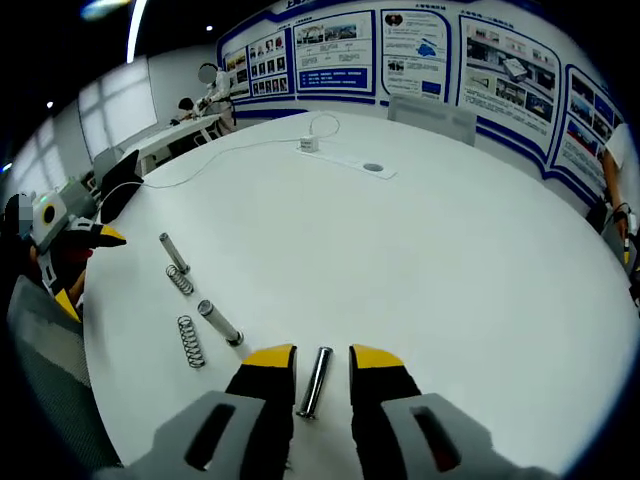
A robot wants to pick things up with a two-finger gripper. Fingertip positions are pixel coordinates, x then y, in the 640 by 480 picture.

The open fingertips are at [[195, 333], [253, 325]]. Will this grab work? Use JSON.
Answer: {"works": true}

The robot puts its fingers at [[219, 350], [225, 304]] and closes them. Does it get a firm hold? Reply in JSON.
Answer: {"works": true}

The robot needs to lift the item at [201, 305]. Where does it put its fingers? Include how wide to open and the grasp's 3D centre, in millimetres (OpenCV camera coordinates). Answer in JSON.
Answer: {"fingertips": [[207, 340], [236, 311]], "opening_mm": 35, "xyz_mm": [-79, 61, 141]}

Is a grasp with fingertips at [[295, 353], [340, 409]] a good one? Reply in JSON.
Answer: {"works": false, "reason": "slips"}

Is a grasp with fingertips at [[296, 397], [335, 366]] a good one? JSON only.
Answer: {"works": false, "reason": "slips"}

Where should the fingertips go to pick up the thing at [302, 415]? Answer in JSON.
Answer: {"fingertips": [[295, 376], [337, 386]]}

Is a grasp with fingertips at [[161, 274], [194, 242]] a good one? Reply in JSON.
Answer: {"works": true}

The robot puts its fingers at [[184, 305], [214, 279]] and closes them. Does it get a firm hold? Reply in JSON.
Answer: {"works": false, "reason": "misses"}

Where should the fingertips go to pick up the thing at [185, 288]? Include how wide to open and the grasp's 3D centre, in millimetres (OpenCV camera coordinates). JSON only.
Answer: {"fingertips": [[161, 271], [192, 247]], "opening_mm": 46, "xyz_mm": [-164, 13, 193]}

